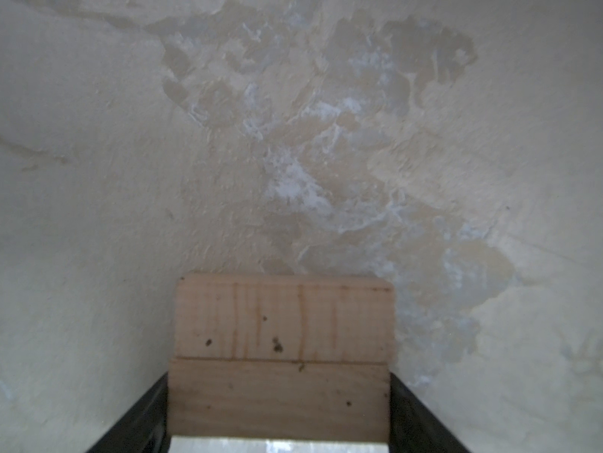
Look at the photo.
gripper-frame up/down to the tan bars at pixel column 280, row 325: 2cm up
